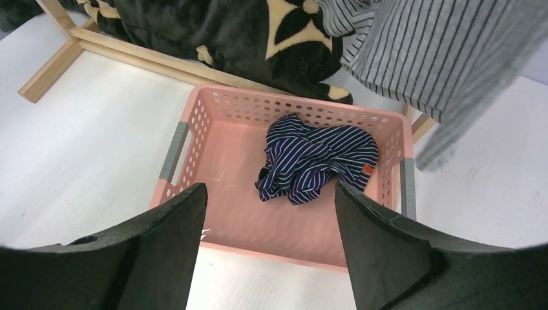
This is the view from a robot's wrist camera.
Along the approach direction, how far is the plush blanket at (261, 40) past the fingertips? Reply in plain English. The fingertips would draw level with the plush blanket after a forward move of 10.1 inches.
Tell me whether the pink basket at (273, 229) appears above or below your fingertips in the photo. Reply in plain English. The pink basket at (273, 229) appears below the fingertips in the photo.
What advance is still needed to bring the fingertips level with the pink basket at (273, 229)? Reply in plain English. Along where the gripper points, the separation between its tips and the pink basket is 3.2 inches.
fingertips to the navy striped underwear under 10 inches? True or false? true
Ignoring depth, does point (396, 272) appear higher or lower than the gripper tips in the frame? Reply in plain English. In the frame, point (396, 272) appears lower than the gripper tips.
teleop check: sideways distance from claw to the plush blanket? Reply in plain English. To line the gripper up with the plush blanket, it needs to move 0.5 inches to the left.
